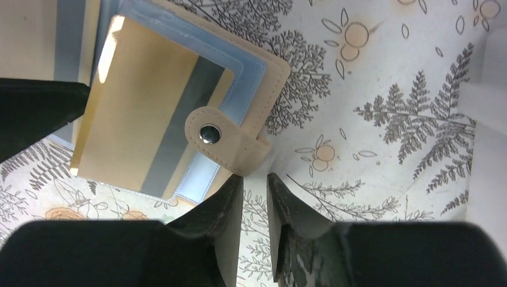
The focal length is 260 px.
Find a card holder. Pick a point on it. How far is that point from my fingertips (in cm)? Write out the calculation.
Where the fingertips would meet: at (254, 178), depth ≈ 14.9 cm
Card holder: at (134, 153), depth ≈ 13.2 cm
Forward = object depth - fingertip depth = 13.2 - 14.9 = -1.7 cm
Right of the fingertips ≈ -6.1 cm
Down from the fingertips ≈ -1.4 cm
Total distance = sqrt(forward^2 + right^2 + down^2) = sqrt((-1.7)^2 + (-6.1)^2 + (-1.4)^2) = 6.5 cm
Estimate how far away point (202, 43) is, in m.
0.115
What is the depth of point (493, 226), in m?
0.123
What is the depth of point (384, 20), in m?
0.112
